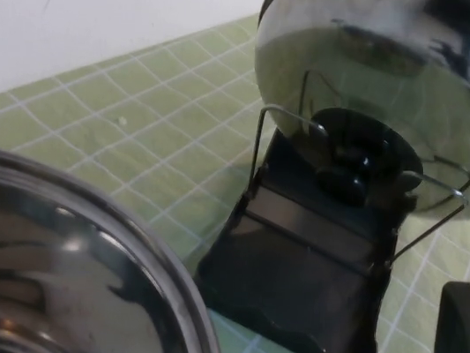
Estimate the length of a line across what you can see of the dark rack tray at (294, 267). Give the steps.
Actual size ≈ 15.3 cm
Edge pixels: (232, 212), (381, 299)
Size in the image = √((381 − 232)² + (299 − 212)²) = 173 px
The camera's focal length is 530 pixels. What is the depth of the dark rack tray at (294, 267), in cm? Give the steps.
Depth = focal length × actual size ÷ size in the image = 530 × 15.3 ÷ 173 = 46.9 cm
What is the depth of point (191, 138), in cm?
58.3
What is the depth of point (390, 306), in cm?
48.9
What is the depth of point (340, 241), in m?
0.499
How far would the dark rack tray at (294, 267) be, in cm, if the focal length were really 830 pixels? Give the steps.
Depth = focal length × actual size ÷ size in the image = 830 × 15.3 ÷ 173 = 73.4 cm
